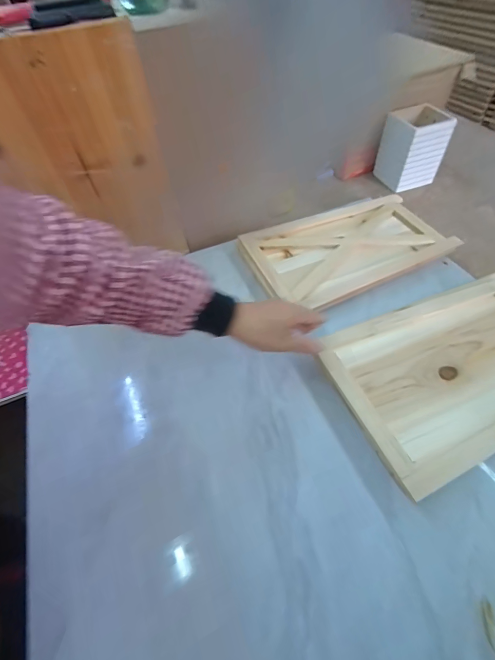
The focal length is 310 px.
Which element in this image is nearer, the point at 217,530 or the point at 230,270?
the point at 217,530

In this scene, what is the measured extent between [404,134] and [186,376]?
0.71 metres

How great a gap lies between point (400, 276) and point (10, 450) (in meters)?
1.19

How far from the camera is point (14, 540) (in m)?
0.56

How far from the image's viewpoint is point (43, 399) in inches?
19.02

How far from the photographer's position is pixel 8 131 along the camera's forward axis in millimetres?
422

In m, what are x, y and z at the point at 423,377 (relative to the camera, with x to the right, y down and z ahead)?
(0.250, 0.068, 0.443)

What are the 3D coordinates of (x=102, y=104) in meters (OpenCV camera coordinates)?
(-0.205, -0.320, 0.443)

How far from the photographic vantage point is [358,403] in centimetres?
42.7

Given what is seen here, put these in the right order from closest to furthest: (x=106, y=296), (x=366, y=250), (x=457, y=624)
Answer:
1. (x=106, y=296)
2. (x=457, y=624)
3. (x=366, y=250)

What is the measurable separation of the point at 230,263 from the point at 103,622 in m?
0.56

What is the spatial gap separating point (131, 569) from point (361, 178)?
3.043ft

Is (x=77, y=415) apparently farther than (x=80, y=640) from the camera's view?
Yes

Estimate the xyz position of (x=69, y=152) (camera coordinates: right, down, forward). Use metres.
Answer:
(-0.266, -0.265, 0.467)

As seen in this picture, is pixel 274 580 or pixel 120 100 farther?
pixel 120 100

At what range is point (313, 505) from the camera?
38.3 centimetres

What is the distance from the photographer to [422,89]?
73.7 cm

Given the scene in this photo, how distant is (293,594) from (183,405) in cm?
26.2

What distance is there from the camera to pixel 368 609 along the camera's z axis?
33.0 centimetres

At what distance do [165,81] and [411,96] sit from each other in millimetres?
610

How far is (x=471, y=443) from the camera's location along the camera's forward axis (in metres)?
0.38

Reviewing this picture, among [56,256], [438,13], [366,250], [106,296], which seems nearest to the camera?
[56,256]

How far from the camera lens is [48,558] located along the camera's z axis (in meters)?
0.36
